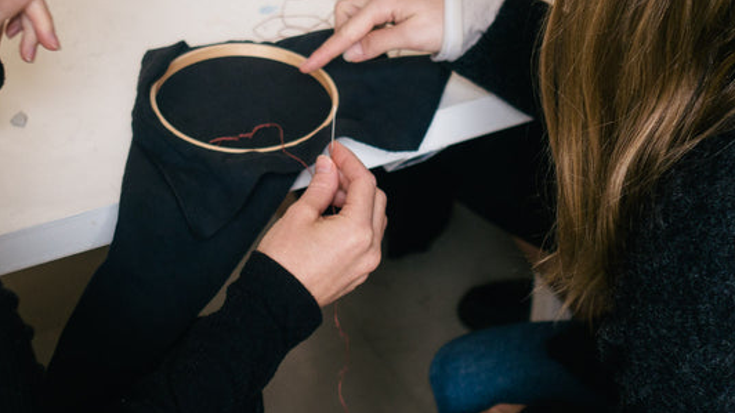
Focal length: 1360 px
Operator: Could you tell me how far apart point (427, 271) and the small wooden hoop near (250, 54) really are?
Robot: The distance is about 76 cm.
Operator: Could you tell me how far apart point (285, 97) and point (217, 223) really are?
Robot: The distance is about 16 cm.
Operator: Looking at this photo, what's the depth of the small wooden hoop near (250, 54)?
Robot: Approximately 123 cm.
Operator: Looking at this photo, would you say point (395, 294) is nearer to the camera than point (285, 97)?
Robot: No.
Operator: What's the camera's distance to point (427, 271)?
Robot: Roughly 189 cm.
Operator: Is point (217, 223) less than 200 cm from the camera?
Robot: Yes.
